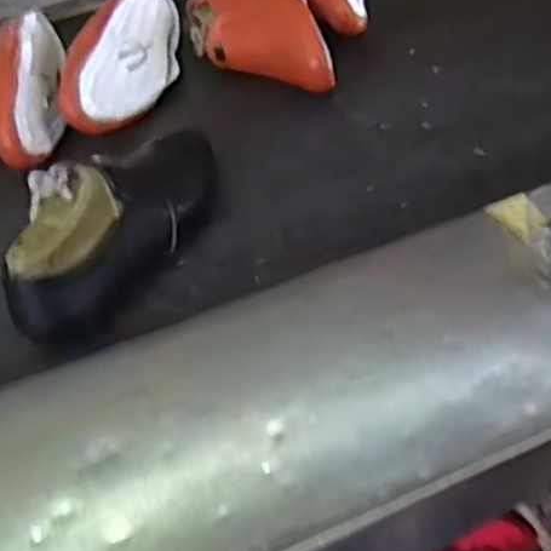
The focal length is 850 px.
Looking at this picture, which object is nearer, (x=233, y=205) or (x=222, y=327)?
(x=222, y=327)

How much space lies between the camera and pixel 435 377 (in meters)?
0.564

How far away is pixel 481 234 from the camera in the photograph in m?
0.682

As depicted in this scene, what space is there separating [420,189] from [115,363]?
33.2 cm

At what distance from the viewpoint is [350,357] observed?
589mm

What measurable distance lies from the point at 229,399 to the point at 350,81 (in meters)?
0.512

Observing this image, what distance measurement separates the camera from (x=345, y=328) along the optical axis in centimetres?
61.4

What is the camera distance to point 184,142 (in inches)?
32.89

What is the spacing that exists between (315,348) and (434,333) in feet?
0.281

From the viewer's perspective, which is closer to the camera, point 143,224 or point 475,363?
point 475,363

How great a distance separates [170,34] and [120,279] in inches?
17.74

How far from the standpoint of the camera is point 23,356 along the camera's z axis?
705mm

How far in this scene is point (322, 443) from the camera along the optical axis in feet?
1.762

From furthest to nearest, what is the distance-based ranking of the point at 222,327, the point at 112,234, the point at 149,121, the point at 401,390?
the point at 149,121 > the point at 112,234 > the point at 222,327 > the point at 401,390

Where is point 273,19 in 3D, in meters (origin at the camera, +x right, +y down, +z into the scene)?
(-0.001, -0.279, 0.966)

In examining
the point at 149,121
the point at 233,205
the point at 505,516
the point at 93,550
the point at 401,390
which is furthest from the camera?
the point at 505,516

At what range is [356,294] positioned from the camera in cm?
64.0

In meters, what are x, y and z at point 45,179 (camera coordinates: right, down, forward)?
(-0.180, -0.074, 0.701)

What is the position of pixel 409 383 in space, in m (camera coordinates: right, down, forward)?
(0.091, 0.073, 0.565)

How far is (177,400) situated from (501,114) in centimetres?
47.4

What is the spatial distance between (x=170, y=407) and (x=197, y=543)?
0.110m

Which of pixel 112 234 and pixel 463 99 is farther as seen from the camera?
pixel 463 99

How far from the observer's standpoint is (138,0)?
1.035 meters
